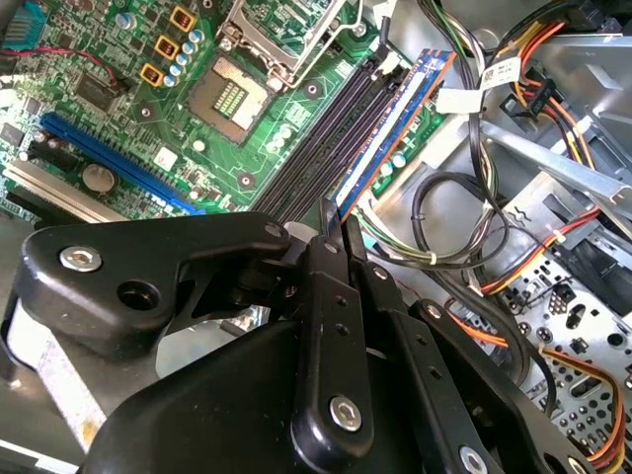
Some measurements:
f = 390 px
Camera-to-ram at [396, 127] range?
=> about 15.0 centimeters
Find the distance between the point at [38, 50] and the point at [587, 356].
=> about 39.0 centimeters
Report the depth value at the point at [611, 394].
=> about 22.7 centimeters
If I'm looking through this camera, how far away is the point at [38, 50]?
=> about 22.9 centimeters
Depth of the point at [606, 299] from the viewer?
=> about 24.8 centimeters
